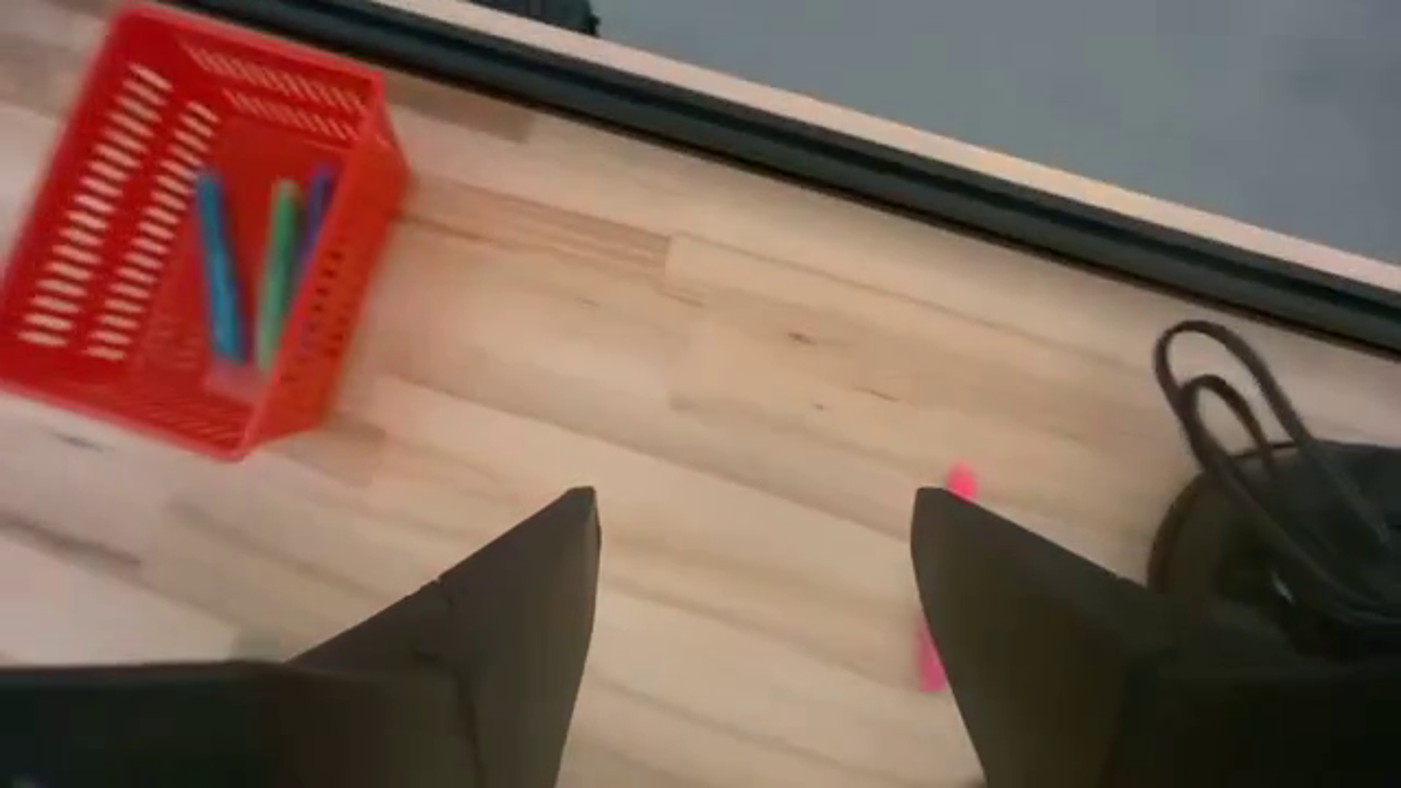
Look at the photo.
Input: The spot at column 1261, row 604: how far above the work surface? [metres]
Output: 0.027 m.
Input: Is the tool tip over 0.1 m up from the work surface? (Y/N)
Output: Y.
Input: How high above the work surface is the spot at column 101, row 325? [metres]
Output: 0.022 m.
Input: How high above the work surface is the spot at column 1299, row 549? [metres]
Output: 0.038 m.
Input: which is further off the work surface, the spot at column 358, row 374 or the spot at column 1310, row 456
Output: The spot at column 1310, row 456.
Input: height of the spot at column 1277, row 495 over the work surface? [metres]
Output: 0.027 m.
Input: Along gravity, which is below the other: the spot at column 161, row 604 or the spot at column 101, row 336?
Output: The spot at column 161, row 604.
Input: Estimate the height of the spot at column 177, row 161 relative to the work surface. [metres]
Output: 0.017 m.
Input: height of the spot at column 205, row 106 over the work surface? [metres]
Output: 0.016 m.
